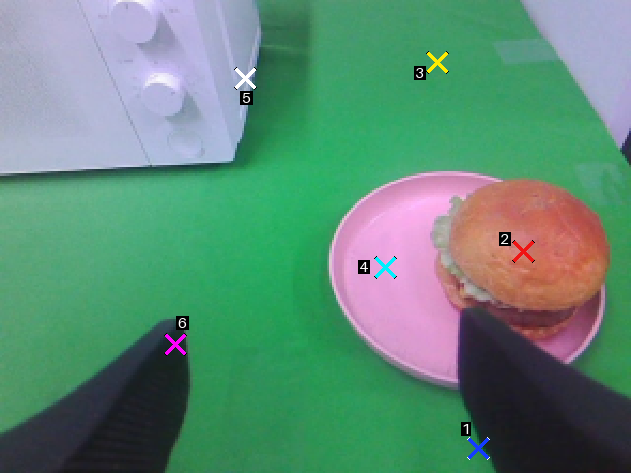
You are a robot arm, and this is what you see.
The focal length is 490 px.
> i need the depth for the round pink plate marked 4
about 16.9 inches
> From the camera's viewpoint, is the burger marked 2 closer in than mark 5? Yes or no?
yes
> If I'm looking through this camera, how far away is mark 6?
about 4.7 inches
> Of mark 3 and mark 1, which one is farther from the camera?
mark 3
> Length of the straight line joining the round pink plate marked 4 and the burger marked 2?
about 5.2 inches
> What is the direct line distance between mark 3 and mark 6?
about 24.2 inches
